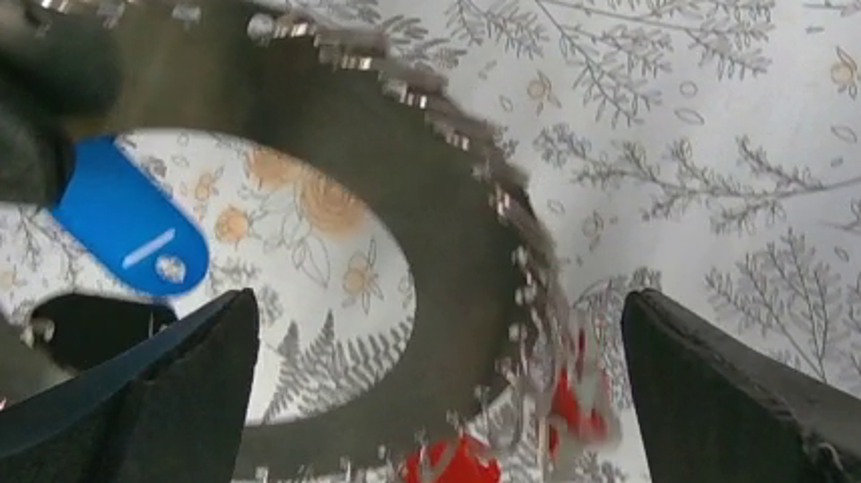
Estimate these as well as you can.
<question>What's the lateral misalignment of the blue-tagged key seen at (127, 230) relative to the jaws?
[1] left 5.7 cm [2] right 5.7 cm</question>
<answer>1</answer>
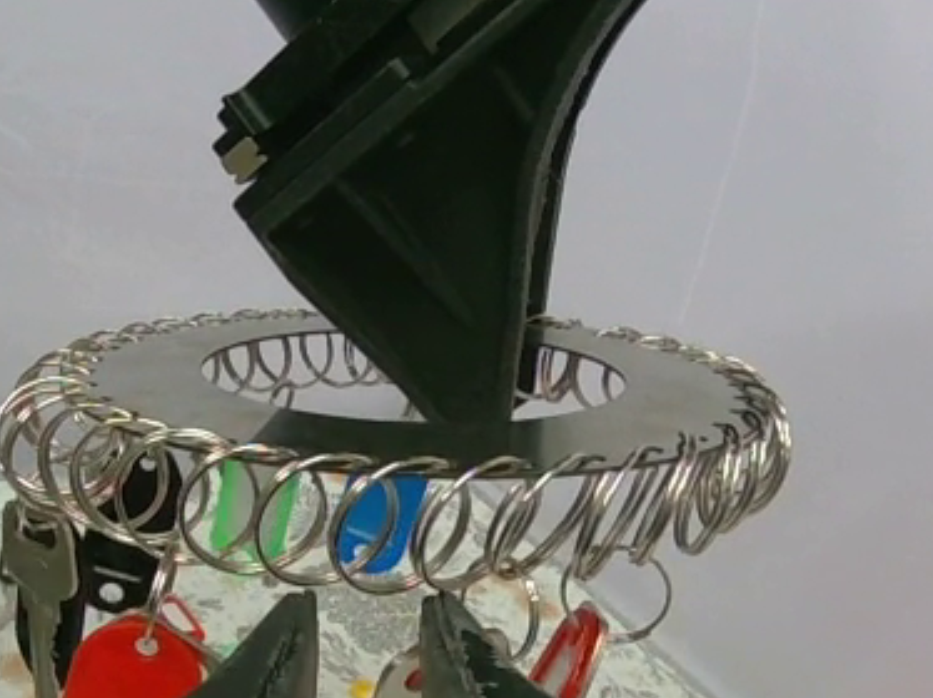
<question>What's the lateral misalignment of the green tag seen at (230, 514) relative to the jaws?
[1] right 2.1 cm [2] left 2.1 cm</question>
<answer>2</answer>
